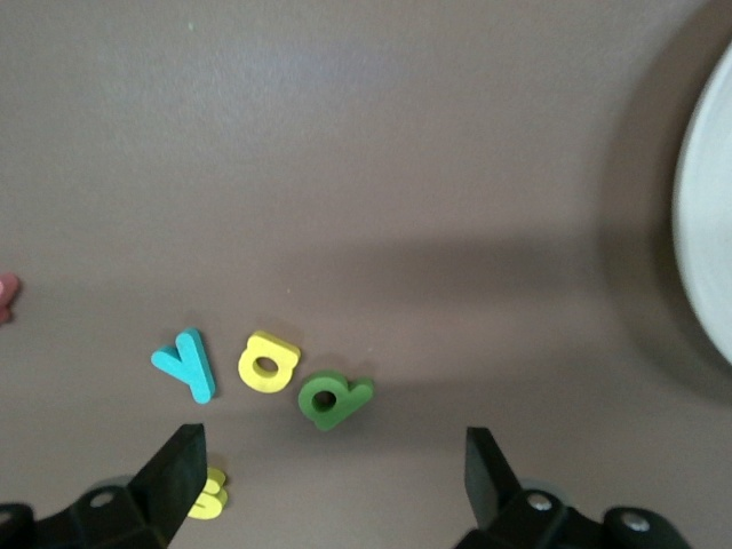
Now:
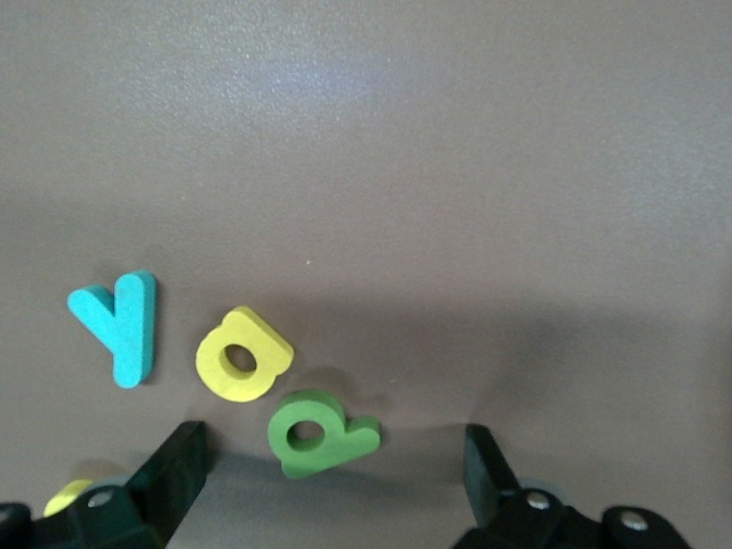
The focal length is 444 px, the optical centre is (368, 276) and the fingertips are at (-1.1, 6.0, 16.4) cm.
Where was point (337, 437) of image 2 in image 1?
[345, 396]
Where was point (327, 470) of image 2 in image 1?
[346, 418]
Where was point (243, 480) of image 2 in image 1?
[295, 440]
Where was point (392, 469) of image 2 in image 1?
[390, 406]
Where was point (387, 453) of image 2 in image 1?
[382, 397]
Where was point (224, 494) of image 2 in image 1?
[287, 452]
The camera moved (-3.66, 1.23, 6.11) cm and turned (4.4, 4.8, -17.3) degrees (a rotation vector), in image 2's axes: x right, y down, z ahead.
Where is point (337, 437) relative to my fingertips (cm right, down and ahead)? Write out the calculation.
In image 1: (345, 396)
Lens distortion: small
Corrected for the turn = (345, 396) rotated by (-4.4, -4.8, 17.3) degrees = (266, 416)
Disparity in x = 266 − 337 = -71 px
Pixels from centre = 266 − 368 = -102 px
Depth = (focal length × move right − pixels from centre × move ahead) ÷ disparity = (444 × (-3.66) − (-102) × 6.11) ÷ (-71) = (-1625.04 − (-623.22)) ÷ (-71) = -1001.82 ÷ (-71) = 14.1 cm
Right of the camera = (x − centre x) × depth ÷ focal length = (337 − 368) × 14.1 ÷ 444 = -1.0 cm
Down from the camera = (y − centre y) × depth ÷ focal length = (437 − 276) × 14.1 ÷ 444 = 5.1 cm
From the fingertips = (right, down, depth) − fingertips = (-1.0, 5.1, 14.1) − (-1.1, 6.0, 16.4) = (0.1, -0.9, -2.3) cm
Would the fingertips close on that exact spot? maybe
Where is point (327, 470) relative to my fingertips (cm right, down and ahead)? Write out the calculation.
In image 1: (346, 418)
Lens distortion: small
Corrected for the turn = (346, 418) rotated by (-4.4, -4.8, 17.3) degrees = (260, 439)
Disparity in x = 260 − 327 = -67 px
Pixels from centre = 260 − 368 = -108 px
Depth = (focal length × move right − pixels from centre × move ahead) ÷ disparity = (444 × (-3.66) − (-108) × 6.11) ÷ (-67) = (-1625.04 − (-659.88)) ÷ (-67) = -965.16 ÷ (-67) = 14.4 cm
Right of the camera = (x − centre x) × depth ÷ focal length = (327 − 368) × 14.4 ÷ 444 = -1.3 cm
Down from the camera = (y − centre y) × depth ÷ focal length = (470 − 276) × 14.4 ÷ 444 = 6.3 cm
From the fingertips = (right, down, depth) − fingertips = (-1.3, 6.3, 14.4) − (-1.1, 6.0, 16.4) = (-0.2, 0.3, -2.0) cm
Would the fingertips close on that exact spot? yes
